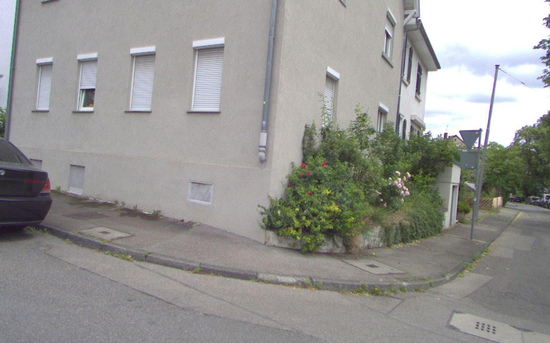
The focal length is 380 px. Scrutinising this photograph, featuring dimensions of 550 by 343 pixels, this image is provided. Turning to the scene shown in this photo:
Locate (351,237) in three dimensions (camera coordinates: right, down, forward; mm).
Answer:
(1407, 1166, 7079)

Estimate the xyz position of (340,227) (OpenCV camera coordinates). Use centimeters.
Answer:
(118, 97, 695)

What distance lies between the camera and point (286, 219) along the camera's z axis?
6632 millimetres

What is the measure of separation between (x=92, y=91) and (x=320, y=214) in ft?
25.6

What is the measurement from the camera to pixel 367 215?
26.7 feet

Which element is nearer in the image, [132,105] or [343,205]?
[343,205]

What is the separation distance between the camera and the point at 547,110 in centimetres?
4724

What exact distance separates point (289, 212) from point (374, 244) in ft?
9.47

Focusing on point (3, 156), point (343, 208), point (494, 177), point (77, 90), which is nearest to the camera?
point (3, 156)

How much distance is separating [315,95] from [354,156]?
1475mm

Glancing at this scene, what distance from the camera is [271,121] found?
6722 mm

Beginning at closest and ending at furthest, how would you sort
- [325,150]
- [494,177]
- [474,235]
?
[325,150] → [474,235] → [494,177]

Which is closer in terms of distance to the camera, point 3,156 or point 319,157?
point 3,156

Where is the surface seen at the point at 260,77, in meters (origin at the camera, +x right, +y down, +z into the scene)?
(-0.27, -1.63, 6.86)

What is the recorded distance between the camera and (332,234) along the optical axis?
706 cm

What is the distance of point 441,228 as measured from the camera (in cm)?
1403

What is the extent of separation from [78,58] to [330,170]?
23.0 ft

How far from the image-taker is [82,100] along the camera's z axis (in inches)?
381

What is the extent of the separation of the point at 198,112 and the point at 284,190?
2.30 m

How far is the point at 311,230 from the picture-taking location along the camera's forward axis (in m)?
6.74

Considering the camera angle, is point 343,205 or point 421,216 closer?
point 343,205

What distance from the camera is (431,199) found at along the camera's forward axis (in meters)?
14.0

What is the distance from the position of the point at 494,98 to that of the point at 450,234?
38.8 ft
